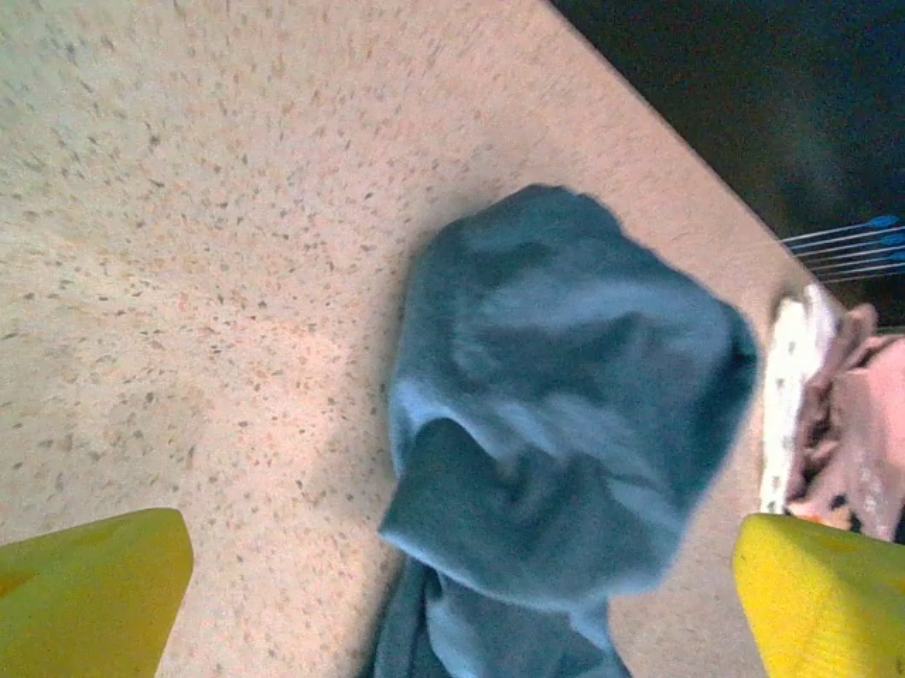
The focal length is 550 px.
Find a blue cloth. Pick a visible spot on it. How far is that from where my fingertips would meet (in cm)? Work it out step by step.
Where the fingertips would meet: at (459, 540), depth: about 9.3 cm
Blue cloth: at (573, 382), depth: about 22.0 cm
Forward = object depth - fingertip depth = 22.0 - 9.3 = 12.7 cm
Right of the fingertips: about 4.7 cm
Down from the fingertips: about -1.7 cm
Total distance = sqrt(forward^2 + right^2 + down^2) = sqrt(12.7^2 + 4.7^2 + (-1.7)^2) = 13.6 cm
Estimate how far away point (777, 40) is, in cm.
33.9
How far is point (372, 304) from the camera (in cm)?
26.0
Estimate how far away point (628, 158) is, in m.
0.40
